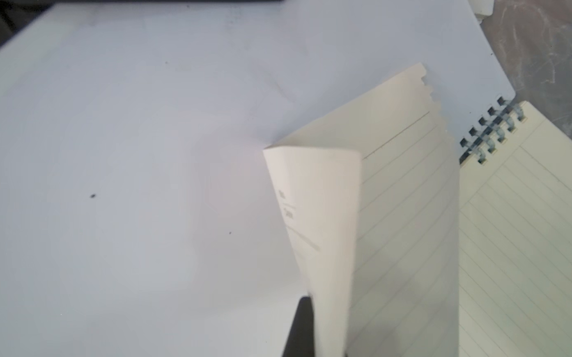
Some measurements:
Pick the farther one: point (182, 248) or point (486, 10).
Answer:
point (486, 10)
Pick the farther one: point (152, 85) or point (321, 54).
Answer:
point (321, 54)
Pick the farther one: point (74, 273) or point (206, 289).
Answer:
point (206, 289)
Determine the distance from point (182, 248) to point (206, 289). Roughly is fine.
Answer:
22 mm
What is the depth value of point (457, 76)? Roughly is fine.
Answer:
164 mm
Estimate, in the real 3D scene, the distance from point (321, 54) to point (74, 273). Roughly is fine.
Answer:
116 mm
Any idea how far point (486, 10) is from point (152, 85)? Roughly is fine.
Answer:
238 mm
